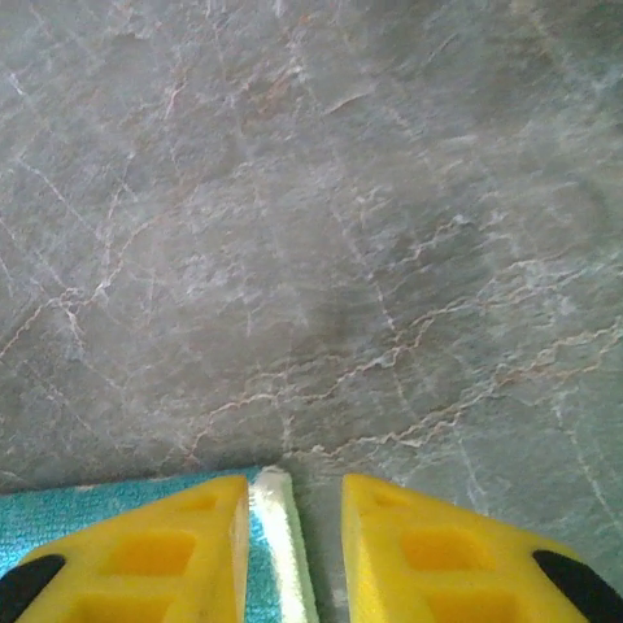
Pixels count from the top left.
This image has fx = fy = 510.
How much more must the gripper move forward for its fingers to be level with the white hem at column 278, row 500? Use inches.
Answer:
Roughly 0.7 in.
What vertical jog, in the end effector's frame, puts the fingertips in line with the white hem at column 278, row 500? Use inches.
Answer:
Down by 0.8 in.
